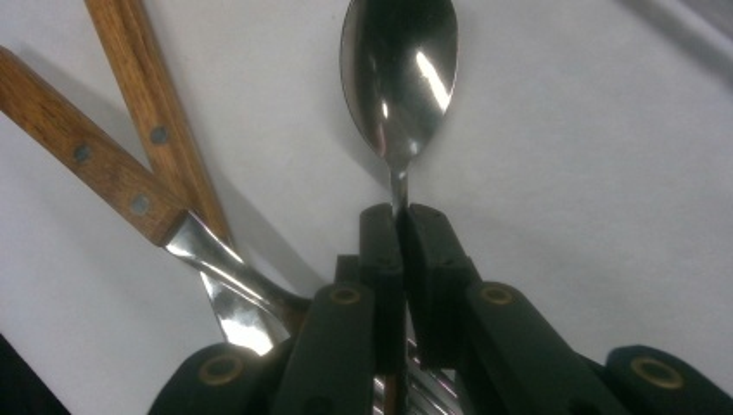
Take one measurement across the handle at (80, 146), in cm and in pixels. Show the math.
Actual span ~ 1.4 cm
Opposite edges: (65, 164), (97, 128)
Span in pixels = sqrt((97 - 65)**2 + (164 - 128)**2) = 48 px
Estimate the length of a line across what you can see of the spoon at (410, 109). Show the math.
Actual span ~ 2.3 cm
Opposite edges: (350, 109), (445, 109)
Span in pixels = 445 - 350 = 95 px
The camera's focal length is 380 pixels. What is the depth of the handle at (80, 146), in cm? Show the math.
Distance from the camera = focal length * actual span / span in pixels = 380 * 1.4 / 48 = 11.1 cm
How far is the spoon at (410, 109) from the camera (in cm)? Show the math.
Distance from the camera = focal length * actual span / span in pixels = 380 * 2.3 / 95 = 9.2 cm
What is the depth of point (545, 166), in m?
0.12
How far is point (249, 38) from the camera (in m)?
0.13
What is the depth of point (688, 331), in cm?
10.9
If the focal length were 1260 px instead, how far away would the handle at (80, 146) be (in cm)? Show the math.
Distance from the camera = focal length * actual span / span in pixels = 1260 * 1.4 / 48 = 36.8 cm
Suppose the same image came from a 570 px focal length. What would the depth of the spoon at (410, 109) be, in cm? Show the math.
Distance from the camera = focal length * actual span / span in pixels = 570 * 2.3 / 95 = 13.8 cm
